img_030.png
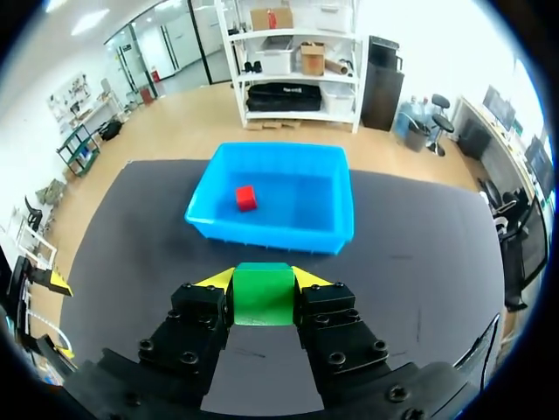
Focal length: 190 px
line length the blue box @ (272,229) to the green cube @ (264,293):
12.3 cm
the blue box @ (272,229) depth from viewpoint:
22.0 cm
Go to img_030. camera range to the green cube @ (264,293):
9.9 cm
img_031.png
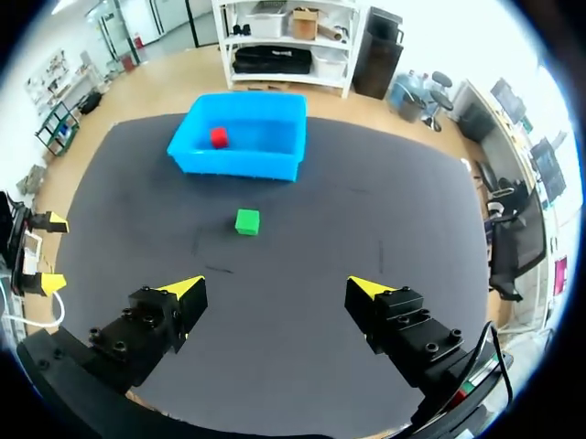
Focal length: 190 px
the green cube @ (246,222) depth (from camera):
27.6 cm
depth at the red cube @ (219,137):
33.4 cm
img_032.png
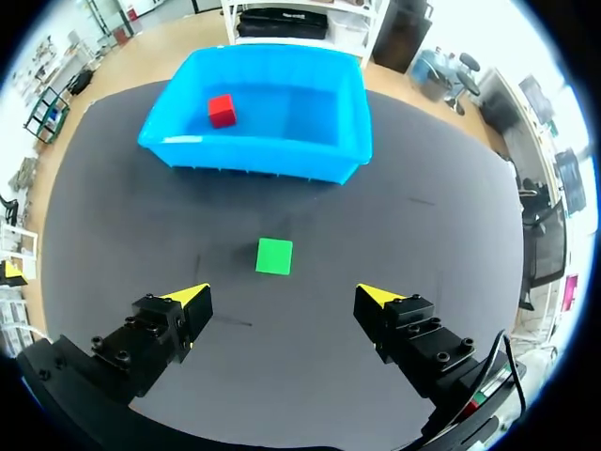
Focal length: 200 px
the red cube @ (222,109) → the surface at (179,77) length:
7.9 cm
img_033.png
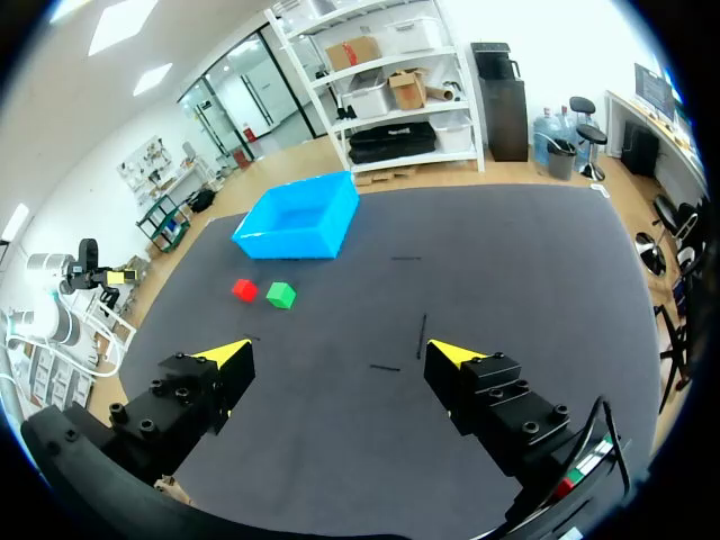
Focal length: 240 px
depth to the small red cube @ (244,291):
40.4 cm
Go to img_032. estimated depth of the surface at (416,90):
119.9 cm
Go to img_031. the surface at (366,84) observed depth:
145.0 cm
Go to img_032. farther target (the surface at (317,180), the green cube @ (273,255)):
the surface at (317,180)
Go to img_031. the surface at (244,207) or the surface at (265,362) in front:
the surface at (265,362)
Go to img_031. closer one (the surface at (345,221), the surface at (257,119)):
the surface at (345,221)
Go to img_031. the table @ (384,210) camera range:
31.7 cm
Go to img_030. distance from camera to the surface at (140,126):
232.6 cm
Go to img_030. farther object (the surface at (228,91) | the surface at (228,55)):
the surface at (228,91)
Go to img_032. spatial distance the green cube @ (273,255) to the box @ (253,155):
9.2 cm
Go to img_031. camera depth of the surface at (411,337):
5.1 cm
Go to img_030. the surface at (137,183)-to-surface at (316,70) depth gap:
72.0 cm
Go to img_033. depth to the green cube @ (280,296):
35.4 cm
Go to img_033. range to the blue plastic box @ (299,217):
53.0 cm
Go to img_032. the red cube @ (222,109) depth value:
20.0 cm
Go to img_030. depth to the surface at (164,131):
199.3 cm
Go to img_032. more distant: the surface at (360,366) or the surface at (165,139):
the surface at (360,366)
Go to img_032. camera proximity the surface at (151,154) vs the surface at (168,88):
the surface at (168,88)
